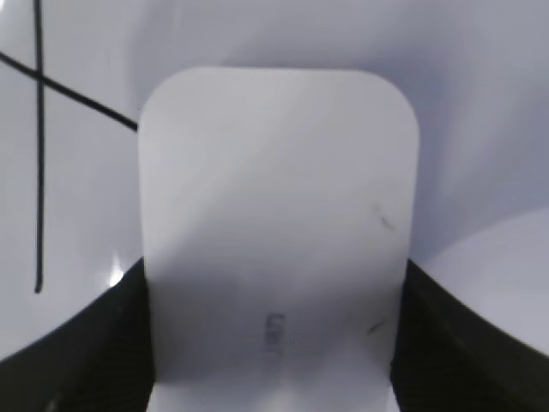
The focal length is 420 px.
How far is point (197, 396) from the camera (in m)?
0.107
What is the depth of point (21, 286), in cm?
14.3
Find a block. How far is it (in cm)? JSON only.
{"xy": [275, 233], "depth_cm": 9.6}
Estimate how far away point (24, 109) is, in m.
0.122
